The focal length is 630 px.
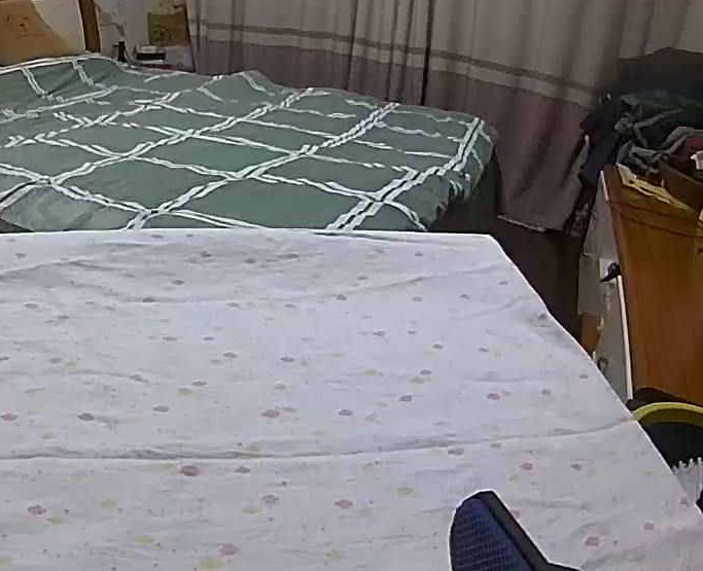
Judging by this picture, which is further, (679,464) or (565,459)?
(679,464)

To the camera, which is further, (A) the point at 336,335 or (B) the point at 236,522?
(A) the point at 336,335

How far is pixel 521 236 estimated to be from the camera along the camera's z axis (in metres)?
3.01

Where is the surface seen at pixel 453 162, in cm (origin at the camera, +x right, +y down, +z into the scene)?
(29.1, -33.8, 172.5)

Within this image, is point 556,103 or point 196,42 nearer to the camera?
point 556,103

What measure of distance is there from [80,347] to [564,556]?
35.5 cm

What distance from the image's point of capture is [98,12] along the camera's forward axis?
9.570 feet

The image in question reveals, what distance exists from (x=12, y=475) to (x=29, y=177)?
3.709ft

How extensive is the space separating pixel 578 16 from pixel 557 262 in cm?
117.8

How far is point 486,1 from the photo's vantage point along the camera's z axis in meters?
2.85

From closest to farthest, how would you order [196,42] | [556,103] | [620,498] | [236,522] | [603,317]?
[236,522]
[620,498]
[603,317]
[556,103]
[196,42]

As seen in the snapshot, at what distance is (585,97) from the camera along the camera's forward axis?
111.97 inches

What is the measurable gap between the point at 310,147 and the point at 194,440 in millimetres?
1373

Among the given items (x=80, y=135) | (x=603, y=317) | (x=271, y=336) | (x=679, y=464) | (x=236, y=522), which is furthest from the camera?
(x=80, y=135)

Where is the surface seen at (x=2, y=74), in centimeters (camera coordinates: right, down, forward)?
(-126.8, -83.5, 204.4)

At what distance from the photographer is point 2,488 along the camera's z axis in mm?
293

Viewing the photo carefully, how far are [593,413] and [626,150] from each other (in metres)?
2.05

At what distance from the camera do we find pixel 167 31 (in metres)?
3.40

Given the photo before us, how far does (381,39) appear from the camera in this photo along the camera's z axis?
3.08m

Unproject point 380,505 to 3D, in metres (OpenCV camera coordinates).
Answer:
(0.020, 0.122, 0.342)

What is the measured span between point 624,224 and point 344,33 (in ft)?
6.75

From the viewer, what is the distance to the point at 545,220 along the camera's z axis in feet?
10.06

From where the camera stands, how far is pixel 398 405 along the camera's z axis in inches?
16.94
